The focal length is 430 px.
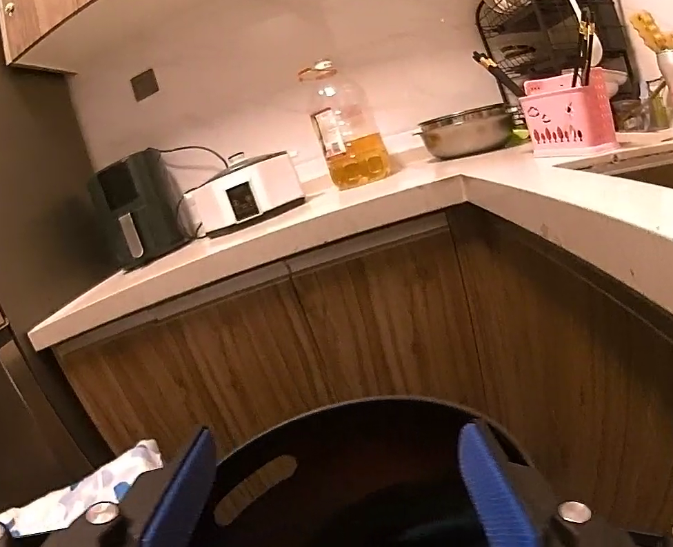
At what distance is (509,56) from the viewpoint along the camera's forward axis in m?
1.044

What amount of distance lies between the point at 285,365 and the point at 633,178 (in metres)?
0.702

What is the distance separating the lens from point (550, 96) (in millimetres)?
575

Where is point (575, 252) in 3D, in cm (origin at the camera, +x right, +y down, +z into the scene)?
(20.4, -2.3, 31.9)

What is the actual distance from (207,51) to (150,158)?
39.8cm

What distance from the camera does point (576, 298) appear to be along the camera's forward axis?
0.403 meters

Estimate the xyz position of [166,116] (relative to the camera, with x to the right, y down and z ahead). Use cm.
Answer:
(-53.5, -51.4, 119.8)

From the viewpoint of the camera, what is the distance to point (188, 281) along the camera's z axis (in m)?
0.744

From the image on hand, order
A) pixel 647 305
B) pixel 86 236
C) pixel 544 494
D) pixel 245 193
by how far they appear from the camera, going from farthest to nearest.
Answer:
pixel 86 236, pixel 245 193, pixel 647 305, pixel 544 494

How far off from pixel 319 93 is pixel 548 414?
0.868 metres

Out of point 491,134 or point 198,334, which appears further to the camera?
point 491,134

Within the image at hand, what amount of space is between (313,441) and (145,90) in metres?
1.291

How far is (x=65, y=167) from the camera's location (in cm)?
107.5

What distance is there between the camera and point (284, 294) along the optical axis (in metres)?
0.762

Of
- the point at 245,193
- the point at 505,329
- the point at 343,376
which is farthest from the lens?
the point at 245,193

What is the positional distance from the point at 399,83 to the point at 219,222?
0.676 metres

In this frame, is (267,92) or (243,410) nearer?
(243,410)

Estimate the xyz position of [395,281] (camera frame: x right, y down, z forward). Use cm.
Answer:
(10.5, 1.3, 74.9)

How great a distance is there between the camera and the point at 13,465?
760 millimetres

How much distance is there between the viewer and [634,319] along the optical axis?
28.5cm

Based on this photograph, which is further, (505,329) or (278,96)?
(278,96)

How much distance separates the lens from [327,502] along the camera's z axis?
306 mm

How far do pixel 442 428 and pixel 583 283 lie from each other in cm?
23.5
